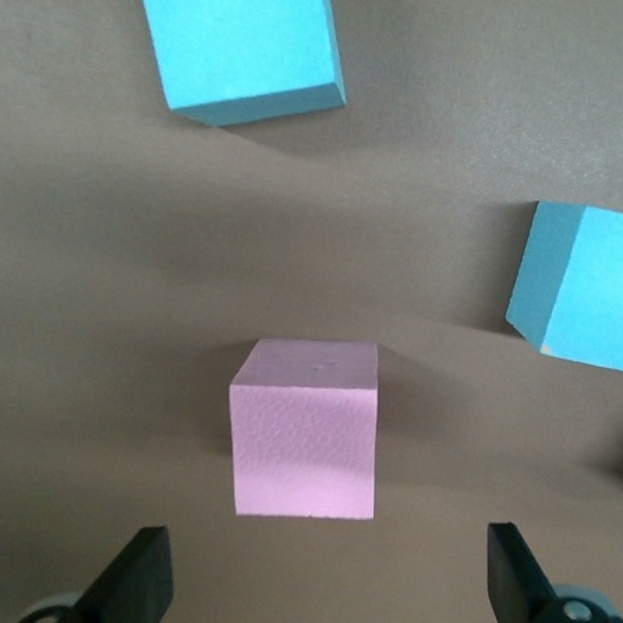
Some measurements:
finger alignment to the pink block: 1.2 centimeters to the left; 1.8 centimeters up
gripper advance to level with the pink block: 4.8 centimeters
